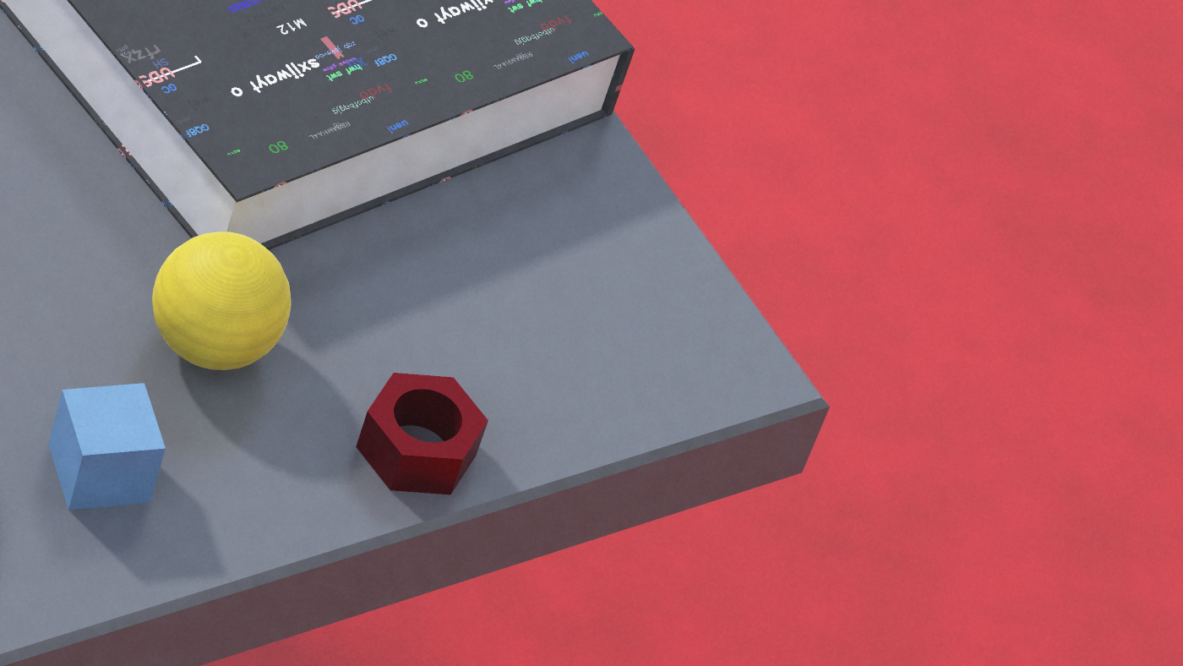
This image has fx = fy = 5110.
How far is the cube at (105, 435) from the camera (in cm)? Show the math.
True span ~ 2.8 cm
Edges: (101, 386), (112, 505)
Span in pixels = sqrt((112 - 101)**2 + (505 - 386)**2) = 120 px
Distance from the camera = focal length * true span / span in pixels = 5110 * 2.8 / 120 = 119.2 cm
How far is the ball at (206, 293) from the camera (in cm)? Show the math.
True span ~ 3.3 cm
Edges: (160, 270), (283, 331)
Span in pixels = sqrt((283 - 160)**2 + (331 - 270)**2) = 137 px
Distance from the camera = focal length * true span / span in pixels = 5110 * 3.3 / 137 = 123.1 cm
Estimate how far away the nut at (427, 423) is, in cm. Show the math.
True span ~ 3.2 cm
Edges: (387, 486), (456, 380)
Span in pixels = sqrt((456 - 387)**2 + (486 - 380)**2) = 126 px
Distance from the camera = focal length * true span / span in pixels = 5110 * 3.2 / 126 = 129.8 cm
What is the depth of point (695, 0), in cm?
235.2
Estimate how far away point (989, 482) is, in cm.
219.6
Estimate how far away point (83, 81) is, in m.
1.274
